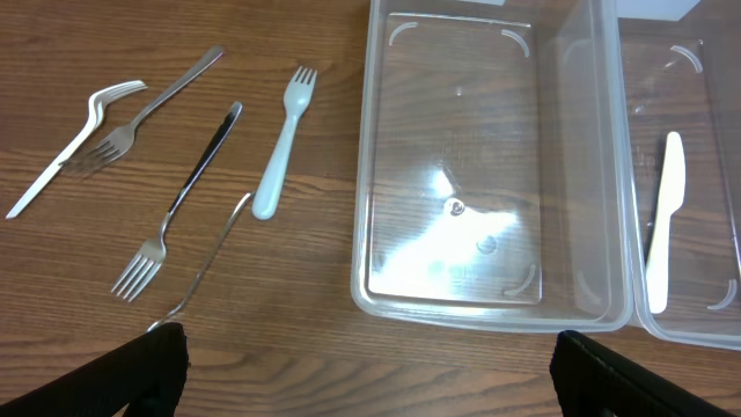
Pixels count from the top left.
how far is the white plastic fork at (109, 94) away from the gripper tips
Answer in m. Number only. 0.393
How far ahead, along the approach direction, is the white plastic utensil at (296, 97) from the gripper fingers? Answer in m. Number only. 0.307
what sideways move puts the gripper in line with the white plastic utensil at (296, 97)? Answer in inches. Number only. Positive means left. 2.9
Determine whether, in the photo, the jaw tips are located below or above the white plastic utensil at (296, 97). below
